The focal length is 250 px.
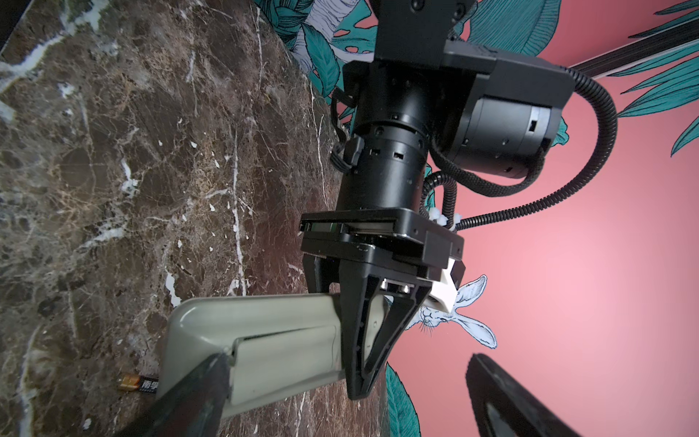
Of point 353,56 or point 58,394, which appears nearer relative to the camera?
point 58,394

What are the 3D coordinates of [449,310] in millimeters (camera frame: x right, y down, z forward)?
(88, 68, 212)

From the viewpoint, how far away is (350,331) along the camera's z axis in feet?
0.446

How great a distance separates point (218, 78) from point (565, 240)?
78.2 centimetres

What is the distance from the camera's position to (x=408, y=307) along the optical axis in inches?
6.19

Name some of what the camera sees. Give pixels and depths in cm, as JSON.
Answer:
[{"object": "remote control", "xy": [264, 329], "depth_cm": 11.3}]

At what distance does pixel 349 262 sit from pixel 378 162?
0.196 ft

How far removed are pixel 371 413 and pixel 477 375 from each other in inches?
22.29

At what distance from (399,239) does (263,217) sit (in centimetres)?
27.2

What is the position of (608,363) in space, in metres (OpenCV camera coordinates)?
(0.548, 0.268, 0.511)

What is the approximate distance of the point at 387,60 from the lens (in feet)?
0.428

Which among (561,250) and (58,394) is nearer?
(58,394)

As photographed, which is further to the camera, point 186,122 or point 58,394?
point 186,122

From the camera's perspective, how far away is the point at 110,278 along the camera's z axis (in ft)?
0.636

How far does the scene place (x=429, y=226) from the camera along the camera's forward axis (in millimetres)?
126

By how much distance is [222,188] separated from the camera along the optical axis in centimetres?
30.3

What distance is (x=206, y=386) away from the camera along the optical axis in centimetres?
7.8

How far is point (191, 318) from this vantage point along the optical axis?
9.7 centimetres
